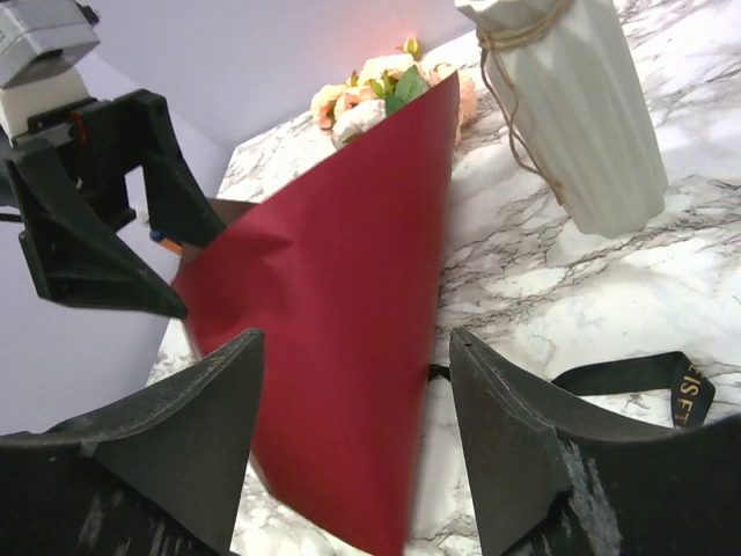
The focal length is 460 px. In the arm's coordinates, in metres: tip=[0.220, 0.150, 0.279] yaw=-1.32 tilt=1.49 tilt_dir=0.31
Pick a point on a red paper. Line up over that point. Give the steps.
Red paper: at (330, 266)
Spot straight below the gripper: (587, 474)
Error right in the picture: about -0.100 m
Error up in the picture: about 0.127 m
Picture right, in the arm's axes = (cos(yaw), sin(yaw)) = (cos(-1.32), sin(-1.32)) = (0.248, -0.969)
Picture up, in the arm's axes = (-sin(yaw), cos(yaw)) = (0.969, 0.248)
Move = error right * picture right + error up * picture up = -0.100 * (0.248, -0.969) + 0.127 * (0.969, 0.248) = (0.098, 0.128) m
New position = tip + move = (0.220, 0.150) + (0.098, 0.128) = (0.318, 0.278) m
Length of the move = sqrt(0.098^2 + 0.128^2) = 0.161 m
Already lined up (within 0.02 m)? 0.161 >= 0.02, so no
